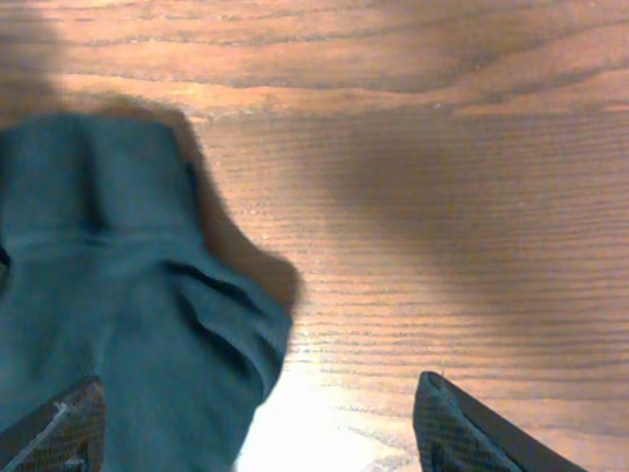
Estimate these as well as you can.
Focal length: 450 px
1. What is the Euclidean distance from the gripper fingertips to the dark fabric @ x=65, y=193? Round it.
Approximately 8 in.
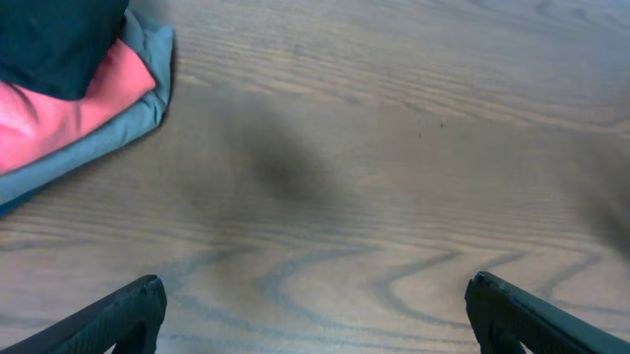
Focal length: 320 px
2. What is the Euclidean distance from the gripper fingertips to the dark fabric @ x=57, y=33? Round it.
Approximately 9 in.
